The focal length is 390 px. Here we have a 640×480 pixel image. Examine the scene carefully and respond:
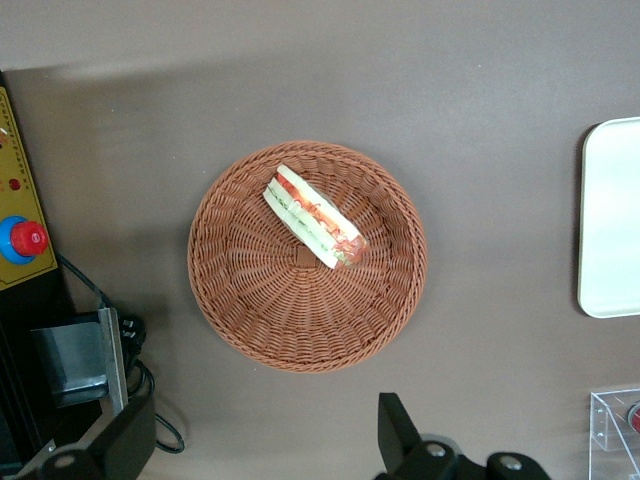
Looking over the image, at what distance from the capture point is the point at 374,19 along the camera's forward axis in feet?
1.529

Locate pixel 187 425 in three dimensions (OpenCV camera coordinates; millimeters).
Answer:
(-206, 275, 587)

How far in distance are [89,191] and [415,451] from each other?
0.543 meters

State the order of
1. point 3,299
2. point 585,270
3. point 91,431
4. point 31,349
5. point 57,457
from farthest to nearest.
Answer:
point 91,431 → point 585,270 → point 31,349 → point 3,299 → point 57,457

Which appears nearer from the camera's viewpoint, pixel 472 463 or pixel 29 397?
pixel 472 463

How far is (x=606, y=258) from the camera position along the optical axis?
0.522 m

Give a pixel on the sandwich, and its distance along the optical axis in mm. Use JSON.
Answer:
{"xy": [313, 217], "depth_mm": 419}

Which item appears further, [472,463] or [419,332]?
[419,332]

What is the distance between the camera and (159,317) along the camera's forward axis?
1.804ft

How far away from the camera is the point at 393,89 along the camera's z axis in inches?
19.00

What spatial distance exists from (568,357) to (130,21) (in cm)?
73.8

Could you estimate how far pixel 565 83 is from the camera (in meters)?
0.479

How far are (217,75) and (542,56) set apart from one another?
1.317ft

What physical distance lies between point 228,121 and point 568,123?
17.01 inches

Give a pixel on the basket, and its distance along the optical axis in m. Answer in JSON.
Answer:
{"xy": [290, 310], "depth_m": 0.531}

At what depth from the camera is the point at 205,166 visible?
50.5 cm

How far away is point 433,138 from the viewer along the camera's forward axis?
49.5 centimetres

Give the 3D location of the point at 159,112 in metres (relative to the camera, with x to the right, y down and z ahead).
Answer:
(-0.208, -0.169, 0.491)

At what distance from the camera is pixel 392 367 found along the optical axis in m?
0.562
